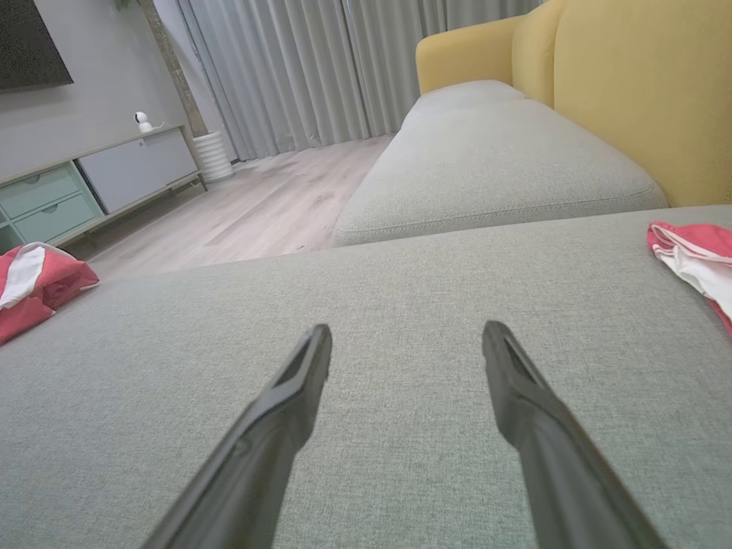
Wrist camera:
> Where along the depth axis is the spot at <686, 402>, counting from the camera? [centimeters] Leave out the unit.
17.3
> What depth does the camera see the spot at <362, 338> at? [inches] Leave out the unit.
11.0
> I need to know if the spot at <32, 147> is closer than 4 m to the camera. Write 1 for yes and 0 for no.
1
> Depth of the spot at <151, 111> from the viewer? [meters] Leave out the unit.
3.074
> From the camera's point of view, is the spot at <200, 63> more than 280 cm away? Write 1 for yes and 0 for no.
1
